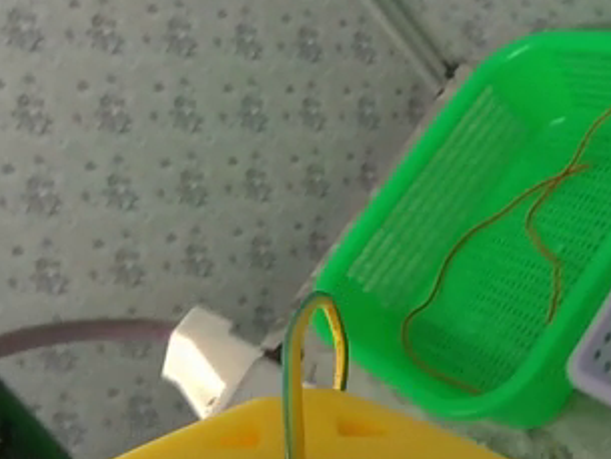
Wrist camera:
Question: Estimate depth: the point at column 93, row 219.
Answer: 85 cm.

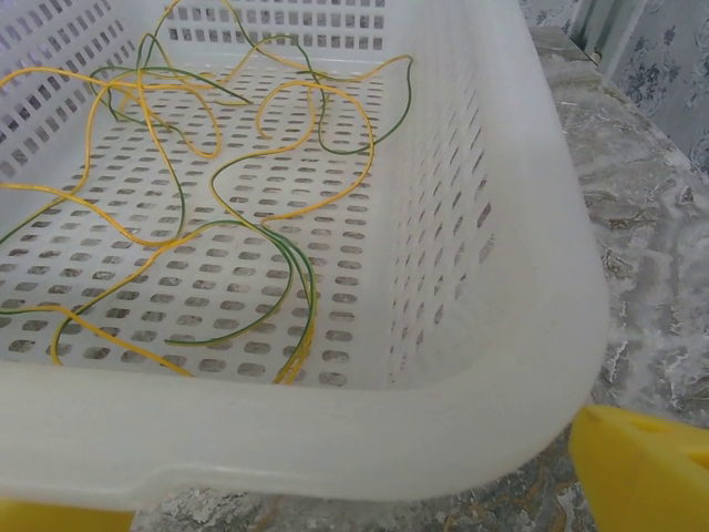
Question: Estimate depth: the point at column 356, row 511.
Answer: 14 cm.

